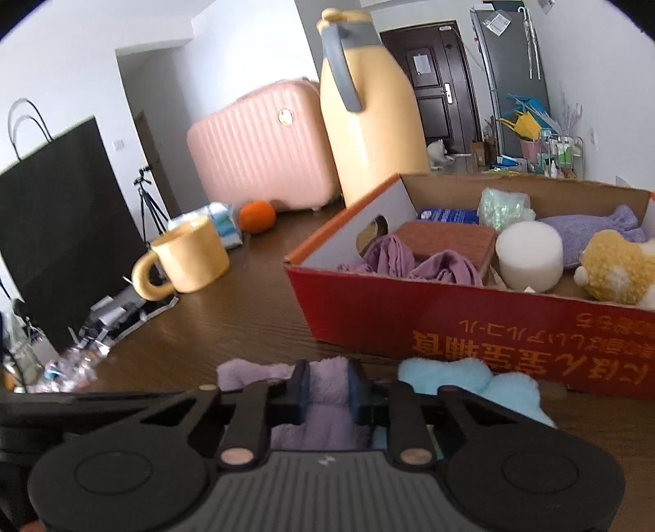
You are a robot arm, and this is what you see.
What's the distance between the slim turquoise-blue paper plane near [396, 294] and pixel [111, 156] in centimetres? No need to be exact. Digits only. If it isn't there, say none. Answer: none
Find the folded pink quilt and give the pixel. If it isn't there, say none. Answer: none
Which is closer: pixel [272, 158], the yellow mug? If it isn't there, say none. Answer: yellow mug
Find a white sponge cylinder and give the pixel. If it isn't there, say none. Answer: [530, 255]
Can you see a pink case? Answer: yes
